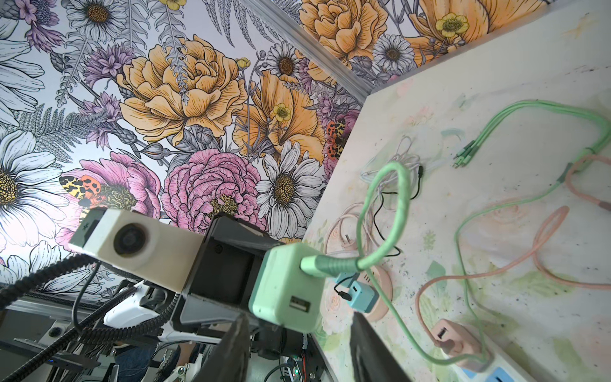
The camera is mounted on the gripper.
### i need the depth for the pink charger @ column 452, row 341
216 mm

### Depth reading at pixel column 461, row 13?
449 mm

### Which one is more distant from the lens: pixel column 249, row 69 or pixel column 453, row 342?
Pixel column 249, row 69

